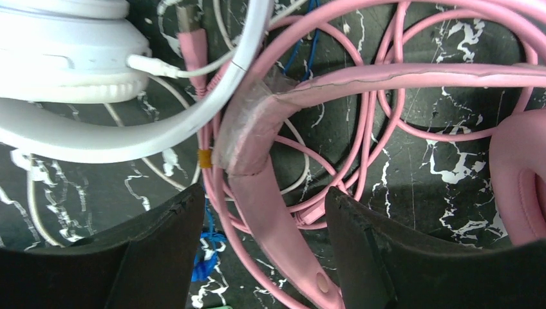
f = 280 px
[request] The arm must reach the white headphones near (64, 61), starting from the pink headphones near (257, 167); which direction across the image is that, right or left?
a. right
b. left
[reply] b
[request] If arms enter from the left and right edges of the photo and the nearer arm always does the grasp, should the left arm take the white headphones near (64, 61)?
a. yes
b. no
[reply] a
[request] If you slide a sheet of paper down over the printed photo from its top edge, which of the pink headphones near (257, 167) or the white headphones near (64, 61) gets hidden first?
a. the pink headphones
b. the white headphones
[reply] b
